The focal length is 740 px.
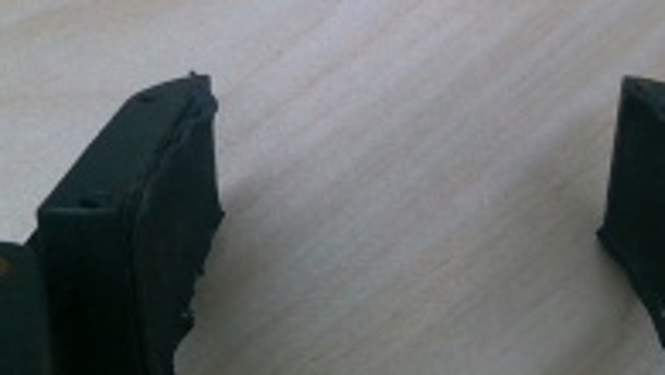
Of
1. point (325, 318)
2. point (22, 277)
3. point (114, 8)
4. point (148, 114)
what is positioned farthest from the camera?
point (114, 8)

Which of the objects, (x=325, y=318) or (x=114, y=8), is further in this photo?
(x=114, y=8)

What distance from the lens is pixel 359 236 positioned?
110 millimetres

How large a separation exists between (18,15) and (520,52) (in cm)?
8.6

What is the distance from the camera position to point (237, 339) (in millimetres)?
105

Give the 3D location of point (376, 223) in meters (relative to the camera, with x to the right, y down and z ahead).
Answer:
(0.007, 0.005, 0.111)

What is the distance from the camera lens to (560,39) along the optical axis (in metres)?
0.122

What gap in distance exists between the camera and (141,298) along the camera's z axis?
0.225ft

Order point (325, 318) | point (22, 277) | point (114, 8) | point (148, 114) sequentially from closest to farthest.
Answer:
point (22, 277) < point (148, 114) < point (325, 318) < point (114, 8)

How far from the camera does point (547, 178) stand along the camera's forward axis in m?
0.113

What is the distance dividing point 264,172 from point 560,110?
0.158ft

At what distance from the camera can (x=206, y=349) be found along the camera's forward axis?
0.104 metres

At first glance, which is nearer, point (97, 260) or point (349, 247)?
point (97, 260)

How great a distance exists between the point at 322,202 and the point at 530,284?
1.27 inches

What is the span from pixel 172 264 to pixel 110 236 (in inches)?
0.51

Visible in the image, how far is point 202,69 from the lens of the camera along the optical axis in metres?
0.122

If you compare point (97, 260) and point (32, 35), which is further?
point (32, 35)

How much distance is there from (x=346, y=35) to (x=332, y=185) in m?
0.027

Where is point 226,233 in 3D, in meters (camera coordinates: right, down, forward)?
(-0.015, 0.006, 0.111)

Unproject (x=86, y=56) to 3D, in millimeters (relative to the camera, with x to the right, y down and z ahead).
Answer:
(-41, -22, 123)

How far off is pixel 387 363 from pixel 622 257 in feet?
0.117

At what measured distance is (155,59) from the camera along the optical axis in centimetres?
12.3

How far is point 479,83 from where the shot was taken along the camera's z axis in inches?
4.70
